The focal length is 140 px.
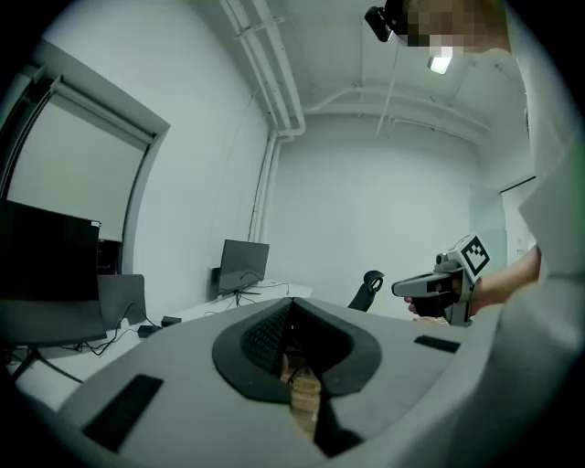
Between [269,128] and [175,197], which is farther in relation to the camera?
[269,128]

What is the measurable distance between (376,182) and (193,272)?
2.216 meters

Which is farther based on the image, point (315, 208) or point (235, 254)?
point (315, 208)

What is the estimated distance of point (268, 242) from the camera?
5.966ft

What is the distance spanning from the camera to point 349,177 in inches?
67.85

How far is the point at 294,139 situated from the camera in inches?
78.13

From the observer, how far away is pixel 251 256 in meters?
1.098

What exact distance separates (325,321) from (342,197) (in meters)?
1.821

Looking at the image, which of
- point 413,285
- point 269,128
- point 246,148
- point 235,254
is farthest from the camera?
point 269,128

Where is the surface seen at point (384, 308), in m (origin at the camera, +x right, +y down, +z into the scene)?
(1.166, 0.971, 1.425)

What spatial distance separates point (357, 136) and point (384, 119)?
76.1 centimetres

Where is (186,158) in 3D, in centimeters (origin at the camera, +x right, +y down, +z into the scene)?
(-65.7, -46.0, 67.6)

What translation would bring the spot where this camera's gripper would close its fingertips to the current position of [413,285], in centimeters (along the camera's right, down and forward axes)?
(20.0, 3.9, 7.2)

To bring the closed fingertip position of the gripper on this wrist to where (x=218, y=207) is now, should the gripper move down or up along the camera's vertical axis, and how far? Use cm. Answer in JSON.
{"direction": "up", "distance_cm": 24.8}

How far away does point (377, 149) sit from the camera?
5.566ft

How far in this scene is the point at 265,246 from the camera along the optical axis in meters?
1.302

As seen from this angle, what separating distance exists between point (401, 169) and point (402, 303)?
1.855 m

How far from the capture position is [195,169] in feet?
2.477

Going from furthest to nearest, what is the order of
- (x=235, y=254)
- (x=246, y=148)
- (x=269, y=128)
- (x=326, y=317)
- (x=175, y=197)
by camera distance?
1. (x=269, y=128)
2. (x=246, y=148)
3. (x=235, y=254)
4. (x=175, y=197)
5. (x=326, y=317)

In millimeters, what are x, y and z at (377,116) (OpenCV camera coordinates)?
(1490, -2038, 1768)

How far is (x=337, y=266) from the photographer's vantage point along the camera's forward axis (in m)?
1.615

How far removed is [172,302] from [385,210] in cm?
226.8

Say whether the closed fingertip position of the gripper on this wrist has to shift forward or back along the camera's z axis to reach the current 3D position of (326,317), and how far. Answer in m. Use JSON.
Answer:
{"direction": "back", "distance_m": 0.032}

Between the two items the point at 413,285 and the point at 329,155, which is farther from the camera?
the point at 329,155

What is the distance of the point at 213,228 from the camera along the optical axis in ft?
3.240

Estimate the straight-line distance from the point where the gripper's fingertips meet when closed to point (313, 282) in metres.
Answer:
1.663

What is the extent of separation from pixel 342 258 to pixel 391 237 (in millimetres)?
698
